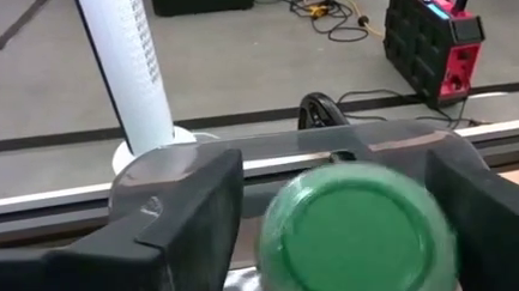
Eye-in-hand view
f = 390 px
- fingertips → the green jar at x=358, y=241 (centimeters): 2.8
